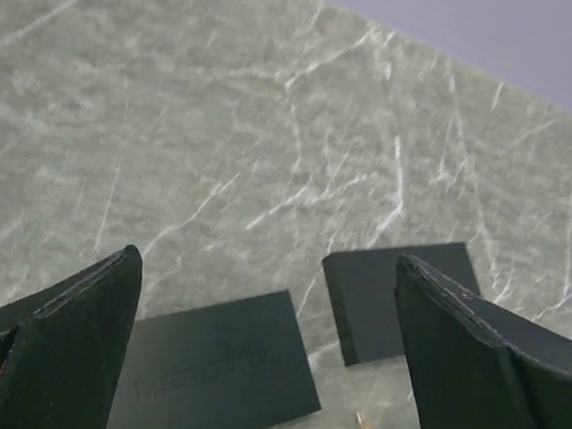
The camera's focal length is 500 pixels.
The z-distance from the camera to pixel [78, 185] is 41.8 cm.
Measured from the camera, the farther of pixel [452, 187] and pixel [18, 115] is pixel [452, 187].
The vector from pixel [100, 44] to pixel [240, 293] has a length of 27.5 cm.
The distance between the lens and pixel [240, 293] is 43.5 cm.
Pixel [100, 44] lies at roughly 47.9 cm from the camera.
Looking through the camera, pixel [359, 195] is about 52.6 cm away.
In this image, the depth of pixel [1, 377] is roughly 7.9 cm.
